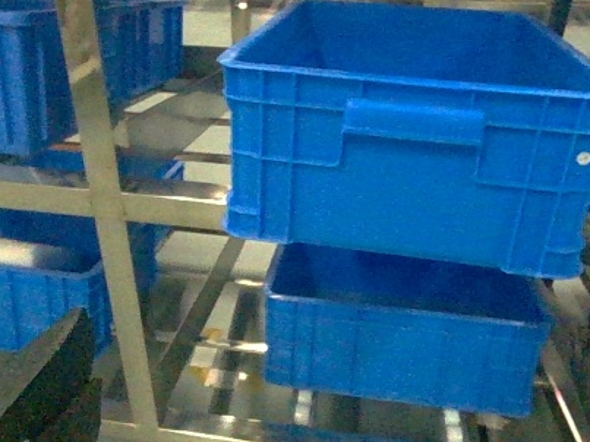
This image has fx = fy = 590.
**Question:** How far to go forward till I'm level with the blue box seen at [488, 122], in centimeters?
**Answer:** 33.6 centimeters from the fingertips.

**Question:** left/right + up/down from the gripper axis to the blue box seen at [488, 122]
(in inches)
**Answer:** It's 5.7 inches right and 4.8 inches down in the gripper's frame.

